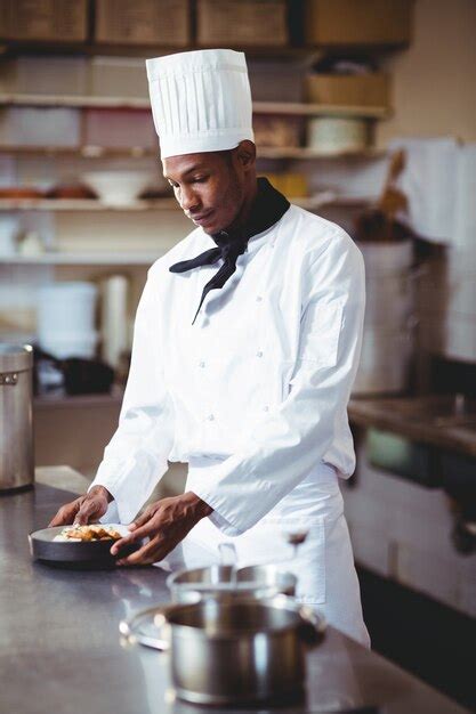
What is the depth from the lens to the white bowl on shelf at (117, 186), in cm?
534.8
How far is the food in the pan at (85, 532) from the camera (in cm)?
198.4
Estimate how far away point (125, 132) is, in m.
5.438
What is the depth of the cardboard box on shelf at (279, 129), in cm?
557.4
